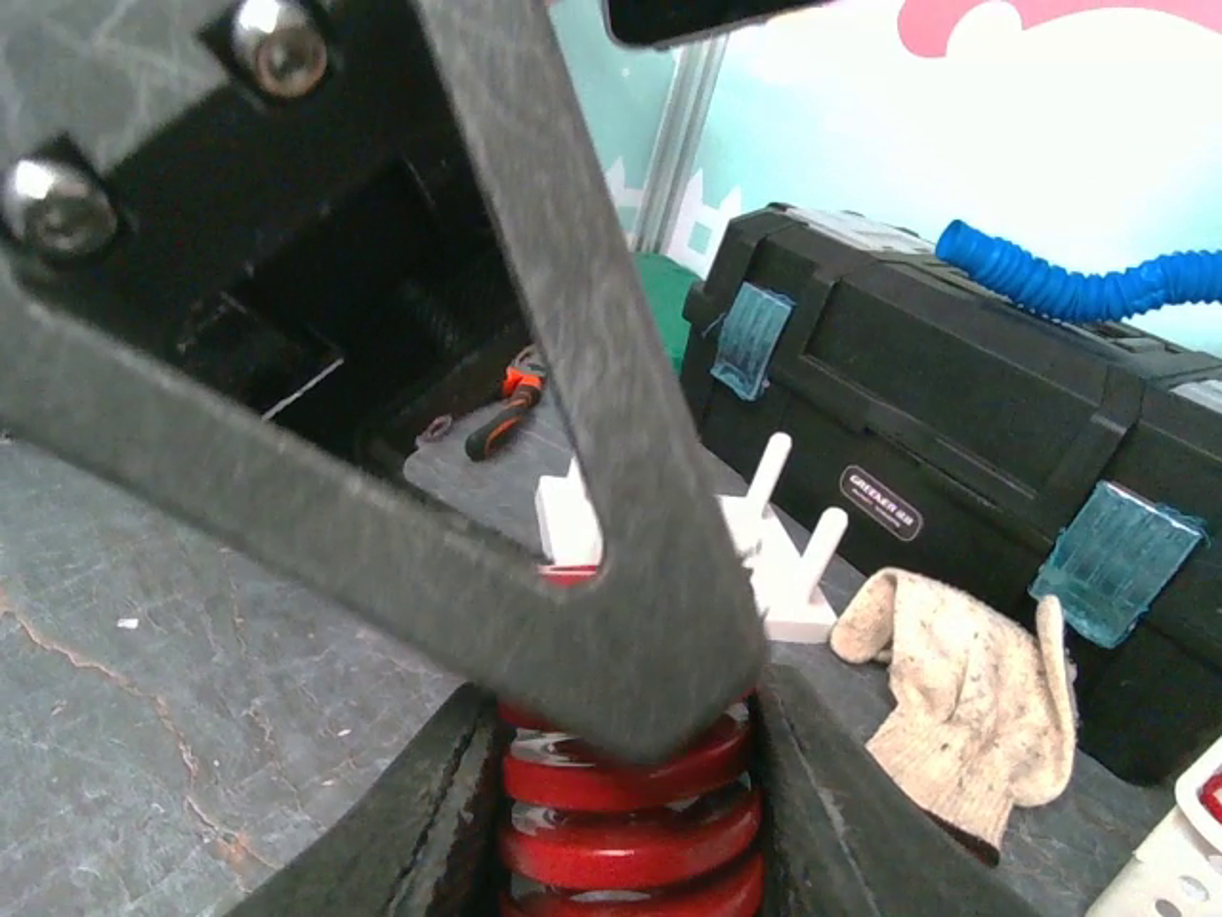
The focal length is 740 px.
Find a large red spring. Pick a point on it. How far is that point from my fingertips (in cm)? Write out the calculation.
Where the fingertips would meet: pixel (612, 711), depth ≈ 9.6 cm
Large red spring: pixel (604, 839), depth ≈ 7.5 cm
Ahead = object depth − fingertip depth = 7.5 − 9.6 = -2.1 cm
Right of the fingertips ≈ -0.1 cm
Down from the fingertips ≈ 0.6 cm
Total distance = √(ahead² + right² + down²) = √((-2.1)² + (-0.1)² + 0.6²) = 2.2 cm
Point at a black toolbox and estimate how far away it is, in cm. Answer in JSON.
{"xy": [940, 409], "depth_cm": 41.5}
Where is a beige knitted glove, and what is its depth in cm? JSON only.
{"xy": [978, 740], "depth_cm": 32.9}
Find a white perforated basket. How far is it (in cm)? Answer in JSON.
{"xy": [1173, 874], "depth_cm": 26.5}
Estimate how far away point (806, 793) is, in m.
0.07
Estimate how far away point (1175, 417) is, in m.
0.34
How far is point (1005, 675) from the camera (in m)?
0.35
